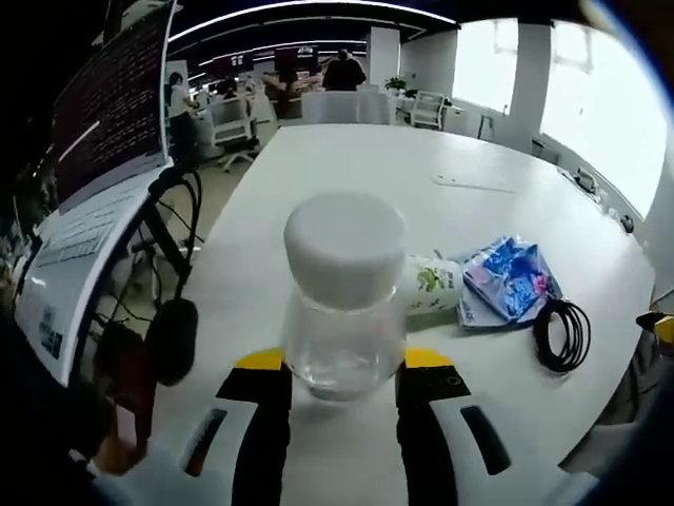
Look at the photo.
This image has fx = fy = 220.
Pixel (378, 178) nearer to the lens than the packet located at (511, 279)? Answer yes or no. No.
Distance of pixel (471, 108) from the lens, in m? Approx. 2.806 meters.
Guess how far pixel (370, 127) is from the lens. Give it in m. Approx. 0.829 meters.
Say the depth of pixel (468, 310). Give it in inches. Approx. 8.2 inches.
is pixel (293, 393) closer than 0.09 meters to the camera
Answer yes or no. No.
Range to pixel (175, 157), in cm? Approx. 230.0 centimeters.
